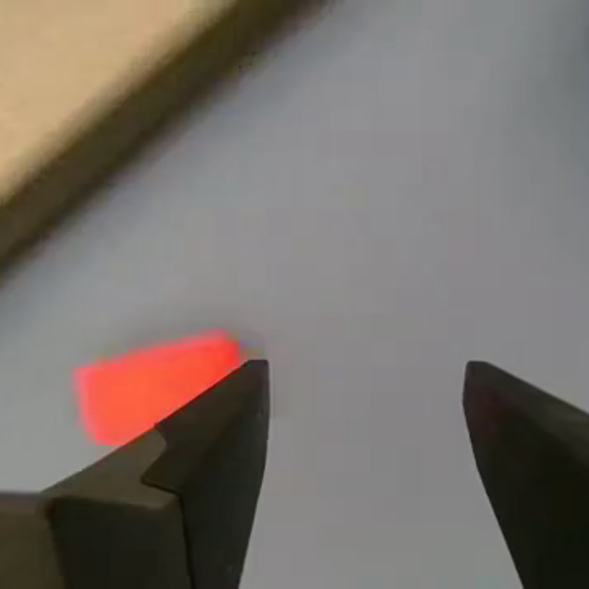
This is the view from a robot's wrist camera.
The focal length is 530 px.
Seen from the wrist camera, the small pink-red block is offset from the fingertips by 7.2 cm to the left.
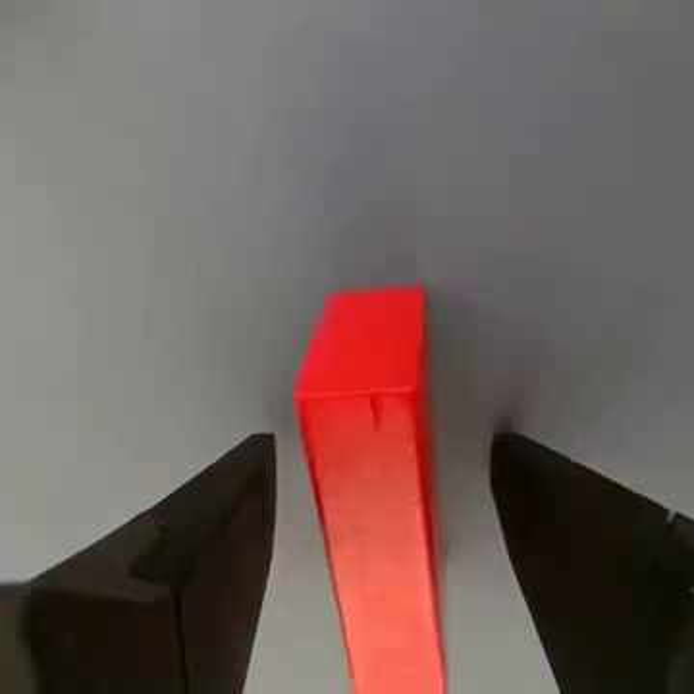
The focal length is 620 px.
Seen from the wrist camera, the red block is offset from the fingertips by 0.5 cm to the left.
